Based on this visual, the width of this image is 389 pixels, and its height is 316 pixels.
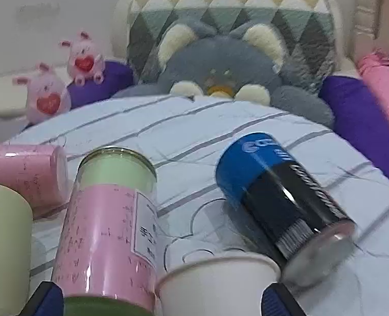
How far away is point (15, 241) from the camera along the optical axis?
0.189m

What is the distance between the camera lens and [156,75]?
36.20 inches

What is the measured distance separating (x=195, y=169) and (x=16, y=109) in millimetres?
1006

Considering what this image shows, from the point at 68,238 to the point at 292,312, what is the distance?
138mm

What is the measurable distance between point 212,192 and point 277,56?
67.0 centimetres

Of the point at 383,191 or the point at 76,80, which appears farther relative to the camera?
the point at 76,80

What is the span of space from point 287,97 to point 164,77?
0.342 m

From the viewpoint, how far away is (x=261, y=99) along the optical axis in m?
0.795

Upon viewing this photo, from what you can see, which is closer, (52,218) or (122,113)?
(52,218)

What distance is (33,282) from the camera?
209 millimetres

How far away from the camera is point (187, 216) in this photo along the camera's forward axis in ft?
0.856

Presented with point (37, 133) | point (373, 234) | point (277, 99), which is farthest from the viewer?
point (277, 99)

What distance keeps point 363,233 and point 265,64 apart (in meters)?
0.667

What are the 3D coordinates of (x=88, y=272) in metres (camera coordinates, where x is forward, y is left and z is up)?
(0.150, 0.055, -0.059)

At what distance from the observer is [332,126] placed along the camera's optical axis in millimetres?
710

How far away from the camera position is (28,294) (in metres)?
0.189

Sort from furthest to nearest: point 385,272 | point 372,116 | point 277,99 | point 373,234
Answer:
1. point 277,99
2. point 372,116
3. point 373,234
4. point 385,272

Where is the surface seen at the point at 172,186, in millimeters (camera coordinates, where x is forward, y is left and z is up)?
(292, 21, -27)

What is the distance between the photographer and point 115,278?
0.151 metres

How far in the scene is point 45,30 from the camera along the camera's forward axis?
121.7cm

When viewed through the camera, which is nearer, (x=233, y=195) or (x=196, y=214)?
(x=233, y=195)

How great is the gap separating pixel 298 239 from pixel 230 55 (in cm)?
72.2

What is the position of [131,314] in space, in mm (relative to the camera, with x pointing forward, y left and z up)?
(149, 33, -82)
